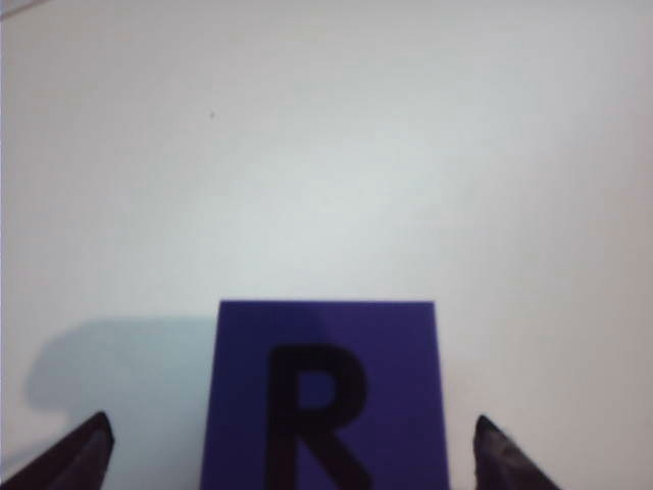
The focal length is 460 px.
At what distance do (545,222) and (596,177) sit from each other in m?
0.029

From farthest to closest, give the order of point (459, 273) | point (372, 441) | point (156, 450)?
point (459, 273) → point (156, 450) → point (372, 441)

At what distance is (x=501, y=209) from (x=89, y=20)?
0.191 m

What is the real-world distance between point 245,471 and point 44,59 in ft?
0.628

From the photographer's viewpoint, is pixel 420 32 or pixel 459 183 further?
pixel 420 32

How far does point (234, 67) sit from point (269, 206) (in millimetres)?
67

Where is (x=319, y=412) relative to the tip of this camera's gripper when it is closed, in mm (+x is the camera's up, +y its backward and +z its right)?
(4, 1, 6)

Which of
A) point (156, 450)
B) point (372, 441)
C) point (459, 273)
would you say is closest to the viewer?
point (372, 441)

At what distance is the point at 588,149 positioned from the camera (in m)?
0.179

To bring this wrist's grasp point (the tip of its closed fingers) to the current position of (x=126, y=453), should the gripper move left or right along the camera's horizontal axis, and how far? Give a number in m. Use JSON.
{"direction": "left", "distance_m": 0.053}

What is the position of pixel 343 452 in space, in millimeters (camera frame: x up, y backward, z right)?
(-40, -91, 2)

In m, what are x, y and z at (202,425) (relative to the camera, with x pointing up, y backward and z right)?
(-0.054, -0.141, -0.040)

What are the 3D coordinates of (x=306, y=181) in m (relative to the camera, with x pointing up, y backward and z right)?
(0.024, -0.173, -0.011)

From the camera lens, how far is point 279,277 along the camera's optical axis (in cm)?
15.9

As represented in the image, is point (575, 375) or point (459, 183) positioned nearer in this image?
point (575, 375)

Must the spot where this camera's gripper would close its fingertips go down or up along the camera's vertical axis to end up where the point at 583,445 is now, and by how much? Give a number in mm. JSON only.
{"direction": "down", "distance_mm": 22}

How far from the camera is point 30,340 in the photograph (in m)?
0.151

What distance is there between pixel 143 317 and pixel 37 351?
0.112 ft

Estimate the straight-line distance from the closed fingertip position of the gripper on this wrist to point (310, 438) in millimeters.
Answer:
5

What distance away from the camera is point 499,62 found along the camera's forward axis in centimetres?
19.5

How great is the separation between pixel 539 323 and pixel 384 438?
0.085m

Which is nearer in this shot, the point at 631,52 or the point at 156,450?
the point at 156,450

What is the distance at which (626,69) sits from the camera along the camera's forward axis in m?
0.193

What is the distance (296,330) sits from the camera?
0.101 metres

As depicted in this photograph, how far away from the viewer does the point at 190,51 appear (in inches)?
7.72

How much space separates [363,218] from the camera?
167mm

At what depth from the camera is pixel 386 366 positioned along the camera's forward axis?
98 mm
